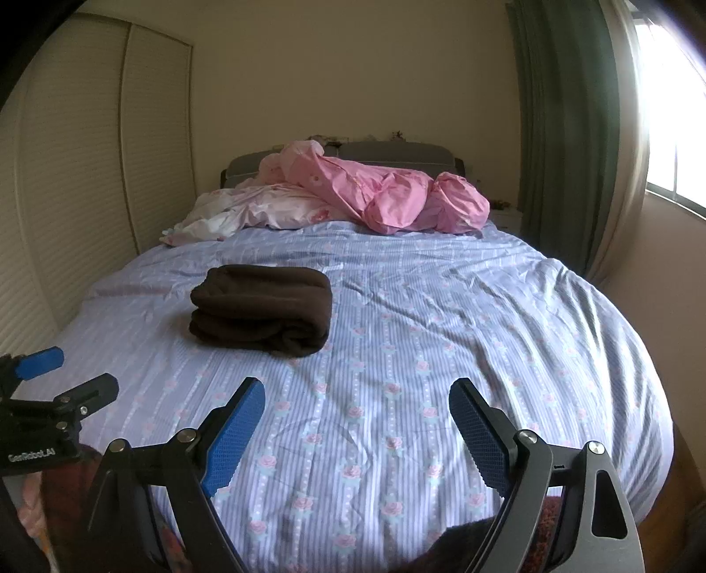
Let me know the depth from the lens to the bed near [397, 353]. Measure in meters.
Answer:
Looks like 0.438 m.
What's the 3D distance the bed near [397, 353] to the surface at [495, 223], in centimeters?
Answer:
Looks like 206.4 cm.
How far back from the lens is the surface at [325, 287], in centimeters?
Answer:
Close to 51.6 cm.
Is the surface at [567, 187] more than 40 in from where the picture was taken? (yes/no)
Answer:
Yes.
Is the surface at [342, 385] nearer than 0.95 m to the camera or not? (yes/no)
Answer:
Yes.
